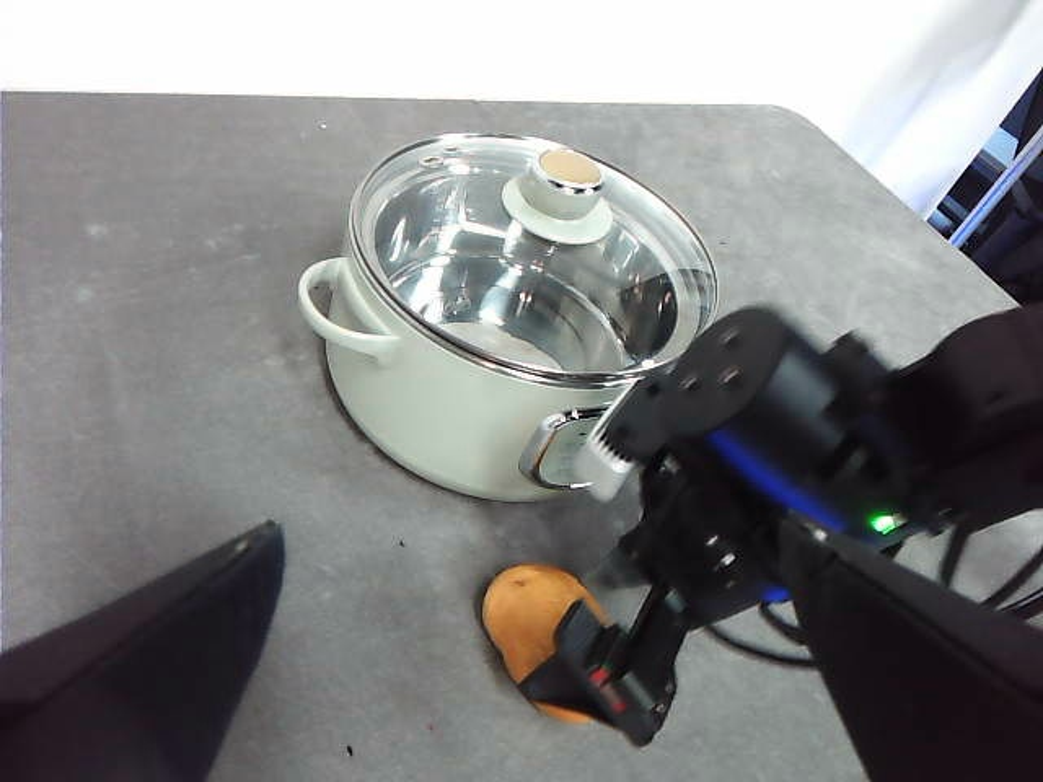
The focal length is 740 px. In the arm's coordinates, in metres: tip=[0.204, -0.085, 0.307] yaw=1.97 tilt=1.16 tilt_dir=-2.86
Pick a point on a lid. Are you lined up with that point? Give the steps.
Lid: at (538, 243)
Going straight down, the gripper lands: below the image
Gap right in the image: about 0.039 m
Gap up in the image: about 0.301 m
Image right, in the arm's axes = (cos(yaw), sin(yaw)) = (cos(1.97), sin(1.97)) = (-0.389, 0.921)
Image up, in the arm's axes = (-sin(yaw), cos(yaw)) = (-0.921, -0.389)
Move = gap right * image right + gap up * image up = 0.039 * (-0.389, 0.921) + 0.301 * (-0.921, -0.389) = (-0.292, -0.081) m
New position = tip + move = (0.204, -0.085) + (-0.292, -0.081) = (-0.088, -0.166) m
Length of the move = sqrt((-0.292)^2 + (-0.081)^2) = 0.303 m
Lined up (within 0.02 m)? 0.303 >= 0.02, so no
